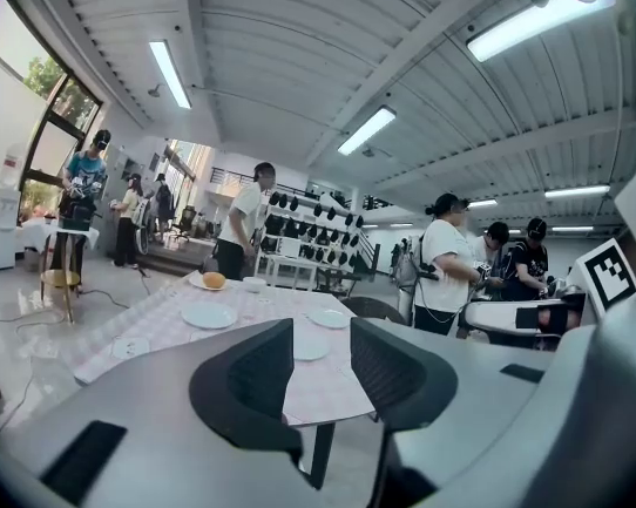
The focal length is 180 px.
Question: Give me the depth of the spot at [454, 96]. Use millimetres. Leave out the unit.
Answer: 1241

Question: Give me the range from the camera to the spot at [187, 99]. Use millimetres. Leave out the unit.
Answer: 1504

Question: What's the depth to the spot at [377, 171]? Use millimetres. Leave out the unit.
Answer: 3694

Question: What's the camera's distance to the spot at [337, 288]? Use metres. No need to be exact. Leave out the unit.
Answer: 2.83

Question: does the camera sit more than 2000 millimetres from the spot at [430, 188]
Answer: yes

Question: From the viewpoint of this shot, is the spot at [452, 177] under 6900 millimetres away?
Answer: yes

